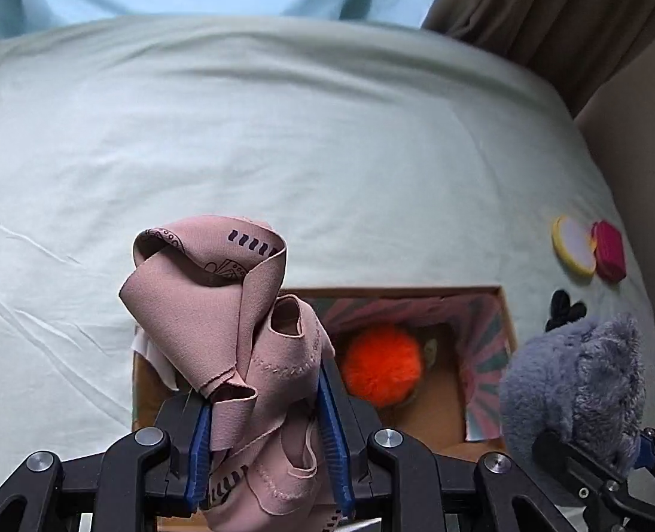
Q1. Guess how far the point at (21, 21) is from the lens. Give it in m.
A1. 0.480 metres

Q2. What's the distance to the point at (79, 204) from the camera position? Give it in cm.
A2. 38.2 centimetres

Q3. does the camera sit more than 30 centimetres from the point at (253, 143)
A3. yep

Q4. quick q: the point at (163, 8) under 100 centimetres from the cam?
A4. yep

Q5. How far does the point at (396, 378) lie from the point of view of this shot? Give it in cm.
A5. 32.6 centimetres

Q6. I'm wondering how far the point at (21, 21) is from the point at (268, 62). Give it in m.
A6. 0.651 metres

